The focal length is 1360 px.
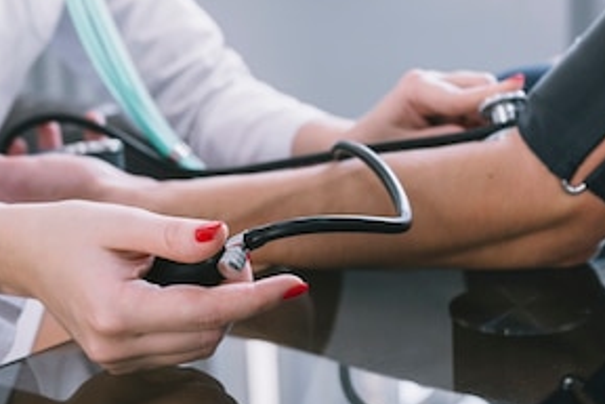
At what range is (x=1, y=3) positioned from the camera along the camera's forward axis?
110 centimetres

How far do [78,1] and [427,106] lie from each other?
290 millimetres

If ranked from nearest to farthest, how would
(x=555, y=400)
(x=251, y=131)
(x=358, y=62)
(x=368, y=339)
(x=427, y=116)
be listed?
(x=555, y=400)
(x=368, y=339)
(x=427, y=116)
(x=251, y=131)
(x=358, y=62)

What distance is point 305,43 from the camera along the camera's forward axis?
236 cm

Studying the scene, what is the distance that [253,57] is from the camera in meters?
2.40

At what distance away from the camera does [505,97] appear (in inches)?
37.5

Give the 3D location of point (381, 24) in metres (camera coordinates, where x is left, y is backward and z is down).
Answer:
(-0.13, -2.29, -0.30)

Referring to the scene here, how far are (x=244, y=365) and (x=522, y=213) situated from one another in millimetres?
239

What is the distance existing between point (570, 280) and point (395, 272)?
111mm

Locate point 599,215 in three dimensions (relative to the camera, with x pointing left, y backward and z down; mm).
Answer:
(-187, -850, 9)

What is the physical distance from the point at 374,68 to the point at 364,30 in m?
0.07

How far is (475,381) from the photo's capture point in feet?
2.15

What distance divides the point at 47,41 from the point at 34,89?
1.27 metres

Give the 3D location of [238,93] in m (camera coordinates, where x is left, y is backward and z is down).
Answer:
(0.06, -1.28, -0.10)

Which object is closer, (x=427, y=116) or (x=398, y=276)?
(x=398, y=276)

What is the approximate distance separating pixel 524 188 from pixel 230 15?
162cm

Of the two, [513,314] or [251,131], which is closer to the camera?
[513,314]

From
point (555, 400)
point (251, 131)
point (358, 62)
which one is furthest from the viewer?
point (358, 62)

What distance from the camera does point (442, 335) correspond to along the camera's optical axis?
0.73m

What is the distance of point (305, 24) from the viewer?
2.36m

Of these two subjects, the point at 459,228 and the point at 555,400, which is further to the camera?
the point at 459,228

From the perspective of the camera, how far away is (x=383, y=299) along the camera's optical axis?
0.81 metres

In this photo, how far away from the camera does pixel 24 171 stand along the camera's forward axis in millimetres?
982
